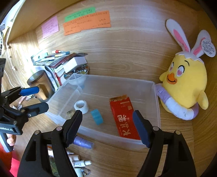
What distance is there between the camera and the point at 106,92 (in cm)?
27.3

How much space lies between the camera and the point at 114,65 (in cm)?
31.1

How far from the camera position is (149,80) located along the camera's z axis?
300 mm

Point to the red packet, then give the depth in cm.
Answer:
[124,117], 19.9 cm

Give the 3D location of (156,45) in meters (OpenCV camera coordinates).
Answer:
(0.159, -0.144, 0.209)

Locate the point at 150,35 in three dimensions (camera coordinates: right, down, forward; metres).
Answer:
(0.136, -0.171, 0.195)

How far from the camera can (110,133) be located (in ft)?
0.61

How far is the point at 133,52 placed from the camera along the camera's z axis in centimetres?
25.7

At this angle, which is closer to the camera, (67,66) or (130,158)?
(130,158)

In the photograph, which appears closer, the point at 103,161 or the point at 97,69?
the point at 103,161

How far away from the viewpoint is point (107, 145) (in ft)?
0.54

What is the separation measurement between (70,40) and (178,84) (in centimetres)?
40.6

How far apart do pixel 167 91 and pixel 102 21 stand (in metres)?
0.28

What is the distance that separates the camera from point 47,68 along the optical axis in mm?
254

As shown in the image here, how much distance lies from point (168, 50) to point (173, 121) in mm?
224

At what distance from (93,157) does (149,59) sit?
0.33m

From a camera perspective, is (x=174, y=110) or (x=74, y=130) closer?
(x=74, y=130)

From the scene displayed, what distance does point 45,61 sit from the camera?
26.6cm

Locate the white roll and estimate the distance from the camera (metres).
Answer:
(81, 106), 0.236 metres
